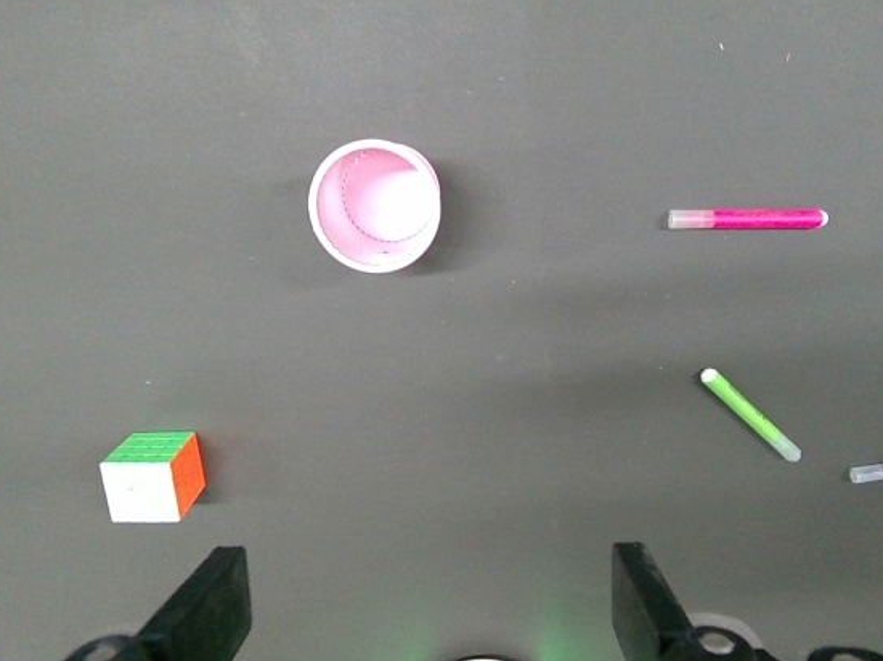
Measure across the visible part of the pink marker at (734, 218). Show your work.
Actual span: about 13.6 cm
Opposite edges: (668, 218), (827, 218)
Span in pixels = 827 - 668 = 159 px
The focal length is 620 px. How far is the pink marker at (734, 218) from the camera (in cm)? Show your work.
Distance = focal length * actual span / span in pixels = 620 * 13.6 / 159 = 53.0 cm
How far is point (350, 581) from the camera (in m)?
0.65
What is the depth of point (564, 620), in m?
0.67
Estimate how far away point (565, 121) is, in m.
0.50
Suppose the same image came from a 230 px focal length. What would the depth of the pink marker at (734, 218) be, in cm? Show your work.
Distance = focal length * actual span / span in pixels = 230 * 13.6 / 159 = 19.7 cm
